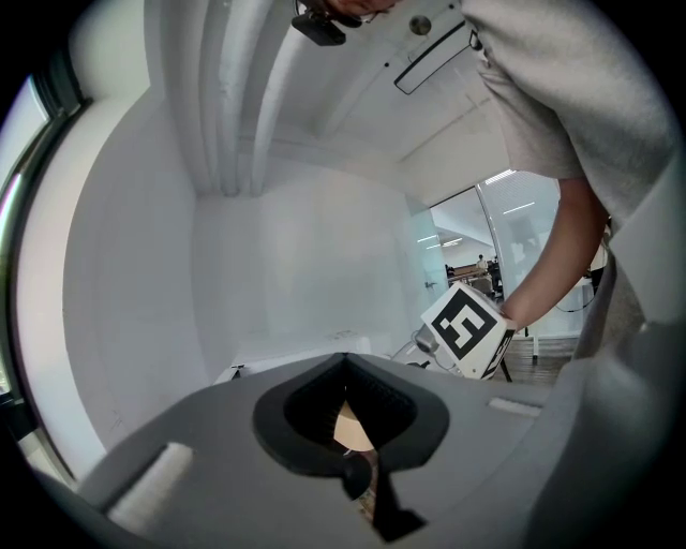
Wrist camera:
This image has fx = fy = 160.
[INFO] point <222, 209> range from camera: 0.91 m.
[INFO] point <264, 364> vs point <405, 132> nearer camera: Point <264, 364>.
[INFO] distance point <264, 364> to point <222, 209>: 1.10 m.
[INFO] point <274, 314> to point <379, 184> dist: 1.77 m.
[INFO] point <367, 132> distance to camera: 1.65 m.
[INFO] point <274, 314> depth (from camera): 1.01 m.
